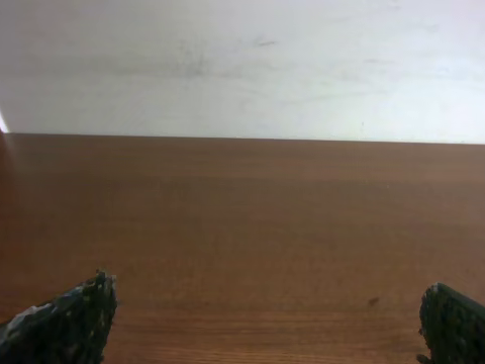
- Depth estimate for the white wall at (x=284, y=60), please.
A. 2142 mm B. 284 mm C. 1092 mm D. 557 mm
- D
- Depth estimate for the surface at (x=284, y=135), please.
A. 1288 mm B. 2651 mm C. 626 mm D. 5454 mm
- C
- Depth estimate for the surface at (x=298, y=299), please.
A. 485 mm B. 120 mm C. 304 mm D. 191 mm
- C
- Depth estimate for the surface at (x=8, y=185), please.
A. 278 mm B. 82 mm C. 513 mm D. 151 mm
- C
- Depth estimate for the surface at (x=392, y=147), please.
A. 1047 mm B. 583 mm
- B
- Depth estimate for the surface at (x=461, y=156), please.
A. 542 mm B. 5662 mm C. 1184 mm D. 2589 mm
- A
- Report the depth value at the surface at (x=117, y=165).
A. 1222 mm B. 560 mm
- B
